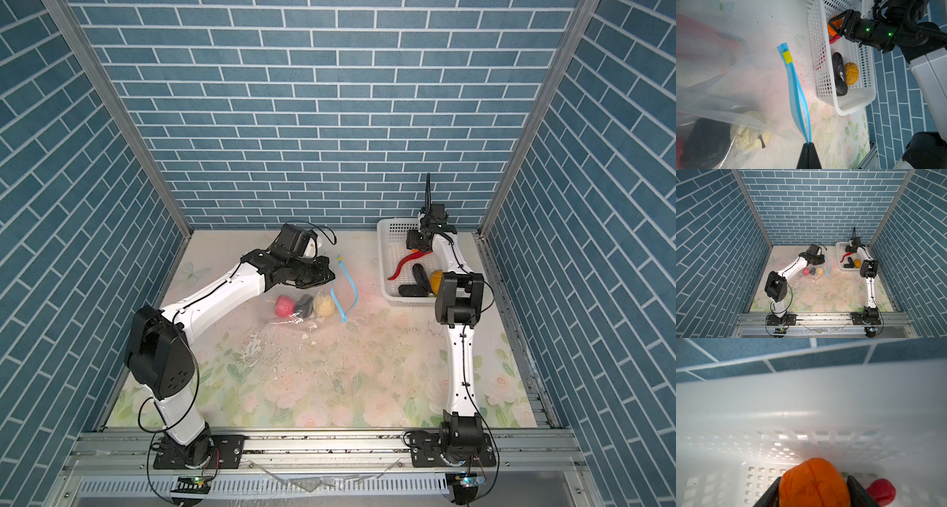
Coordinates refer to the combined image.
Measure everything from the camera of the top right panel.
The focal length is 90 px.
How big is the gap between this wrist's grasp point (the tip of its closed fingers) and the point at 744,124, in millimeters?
184

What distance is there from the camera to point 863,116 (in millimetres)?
536

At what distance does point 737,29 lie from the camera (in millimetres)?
214

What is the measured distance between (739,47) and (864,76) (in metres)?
0.425

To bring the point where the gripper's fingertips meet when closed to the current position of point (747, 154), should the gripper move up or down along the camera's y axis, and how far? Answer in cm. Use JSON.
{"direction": "down", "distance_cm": 7.8}

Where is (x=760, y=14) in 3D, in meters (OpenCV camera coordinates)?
(-0.122, -0.188, 0.244)

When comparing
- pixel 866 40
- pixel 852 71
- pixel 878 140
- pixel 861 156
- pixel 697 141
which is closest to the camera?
pixel 697 141

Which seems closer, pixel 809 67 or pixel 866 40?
pixel 866 40

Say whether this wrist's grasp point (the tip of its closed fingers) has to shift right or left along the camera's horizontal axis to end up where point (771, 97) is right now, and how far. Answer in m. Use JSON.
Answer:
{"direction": "left", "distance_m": 0.095}

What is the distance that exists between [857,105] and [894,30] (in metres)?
0.189

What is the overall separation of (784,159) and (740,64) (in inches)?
9.96

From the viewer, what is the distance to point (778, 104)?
25.9 cm

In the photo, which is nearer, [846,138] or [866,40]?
[866,40]

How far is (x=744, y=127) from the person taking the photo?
21.1cm

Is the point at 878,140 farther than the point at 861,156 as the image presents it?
Yes

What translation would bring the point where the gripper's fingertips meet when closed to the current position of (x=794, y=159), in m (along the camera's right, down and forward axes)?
(-0.039, 0.134, 0.183)

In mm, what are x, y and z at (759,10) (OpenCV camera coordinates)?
(-124, -196, 244)

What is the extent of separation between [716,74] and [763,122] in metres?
0.134

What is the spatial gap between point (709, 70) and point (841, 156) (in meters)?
0.500

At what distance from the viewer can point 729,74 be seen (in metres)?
0.201

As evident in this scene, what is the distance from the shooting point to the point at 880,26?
226 millimetres

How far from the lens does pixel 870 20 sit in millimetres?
248

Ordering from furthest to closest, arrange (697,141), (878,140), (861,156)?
1. (878,140)
2. (861,156)
3. (697,141)

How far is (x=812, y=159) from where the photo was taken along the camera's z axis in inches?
2.53

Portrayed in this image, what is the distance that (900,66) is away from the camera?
465 millimetres

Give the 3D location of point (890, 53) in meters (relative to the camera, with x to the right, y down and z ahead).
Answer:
(0.423, -0.188, 0.489)

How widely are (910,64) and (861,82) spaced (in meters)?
0.188
